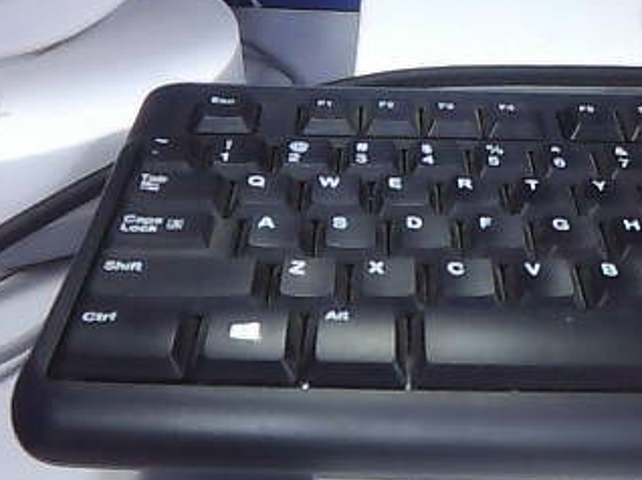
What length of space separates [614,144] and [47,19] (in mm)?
218

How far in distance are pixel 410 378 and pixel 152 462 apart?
5.5 cm

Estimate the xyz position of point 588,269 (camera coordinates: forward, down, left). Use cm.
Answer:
(21.4, 0.7, -6.4)

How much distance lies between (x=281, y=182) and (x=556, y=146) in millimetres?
81

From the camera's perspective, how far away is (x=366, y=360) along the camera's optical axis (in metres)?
0.193

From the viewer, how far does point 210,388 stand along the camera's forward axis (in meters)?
0.192

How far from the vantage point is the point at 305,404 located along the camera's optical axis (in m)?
0.187

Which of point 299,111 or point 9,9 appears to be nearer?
point 299,111

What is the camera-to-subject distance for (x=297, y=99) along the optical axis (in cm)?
29.1

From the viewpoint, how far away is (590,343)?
0.637ft

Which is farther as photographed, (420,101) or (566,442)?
(420,101)

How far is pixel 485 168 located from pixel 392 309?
0.220ft

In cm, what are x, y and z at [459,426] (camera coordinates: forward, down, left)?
(18.1, 3.8, -2.8)

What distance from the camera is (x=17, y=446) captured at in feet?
0.924

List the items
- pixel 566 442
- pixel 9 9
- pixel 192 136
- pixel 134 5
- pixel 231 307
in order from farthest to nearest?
pixel 134 5 > pixel 9 9 > pixel 192 136 > pixel 231 307 > pixel 566 442

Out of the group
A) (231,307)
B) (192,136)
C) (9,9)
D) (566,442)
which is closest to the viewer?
(566,442)

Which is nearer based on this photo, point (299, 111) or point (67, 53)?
point (299, 111)

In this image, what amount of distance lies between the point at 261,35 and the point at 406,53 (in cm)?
17.8

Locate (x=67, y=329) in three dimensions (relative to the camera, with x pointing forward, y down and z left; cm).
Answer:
(20.7, 2.0, 5.4)

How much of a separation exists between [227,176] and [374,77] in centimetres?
10.2

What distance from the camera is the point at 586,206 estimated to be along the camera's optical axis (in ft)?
0.772

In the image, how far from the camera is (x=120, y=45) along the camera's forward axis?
0.385 meters

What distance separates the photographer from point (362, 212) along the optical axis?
237 mm
